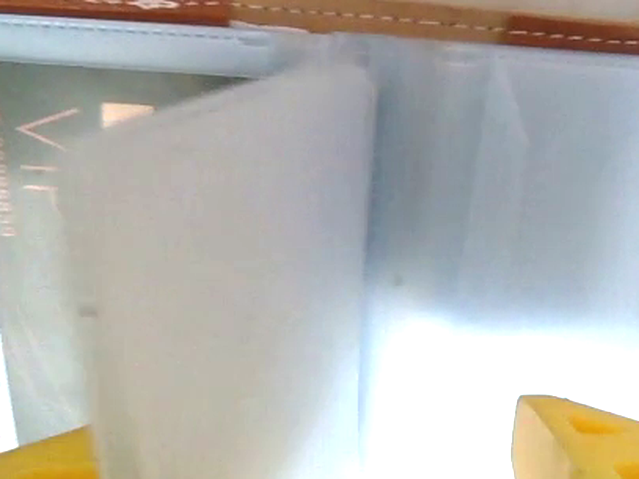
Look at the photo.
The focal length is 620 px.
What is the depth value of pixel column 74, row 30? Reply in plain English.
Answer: The picture puts pixel column 74, row 30 at a depth of 9.9 cm.
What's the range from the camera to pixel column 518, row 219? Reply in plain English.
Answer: The camera sees pixel column 518, row 219 at a depth of 11.0 cm.
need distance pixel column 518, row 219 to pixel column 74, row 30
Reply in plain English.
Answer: The distance separating pixel column 518, row 219 and pixel column 74, row 30 is roughly 8.2 cm.
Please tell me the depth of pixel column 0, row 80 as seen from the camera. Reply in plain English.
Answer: Seen from the camera, pixel column 0, row 80 lies at a depth of 10.3 cm.
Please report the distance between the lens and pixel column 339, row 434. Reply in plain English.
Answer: Judging by eye, pixel column 339, row 434 is 12.0 cm from the camera.
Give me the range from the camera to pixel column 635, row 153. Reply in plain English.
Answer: The picture puts pixel column 635, row 153 at a depth of 10.5 cm.
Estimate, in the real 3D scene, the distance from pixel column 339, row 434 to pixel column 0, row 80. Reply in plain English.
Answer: The straight-line distance between pixel column 339, row 434 and pixel column 0, row 80 is 8.6 cm.
